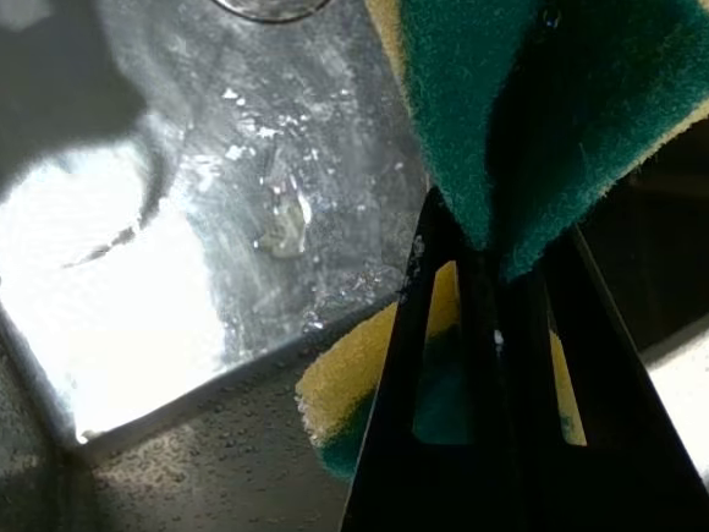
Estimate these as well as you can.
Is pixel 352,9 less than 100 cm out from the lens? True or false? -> true
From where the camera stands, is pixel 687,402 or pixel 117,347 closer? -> pixel 687,402
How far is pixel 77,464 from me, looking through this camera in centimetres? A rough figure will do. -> around 49 cm
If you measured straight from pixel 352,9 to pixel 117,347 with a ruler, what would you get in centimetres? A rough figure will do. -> around 27 cm
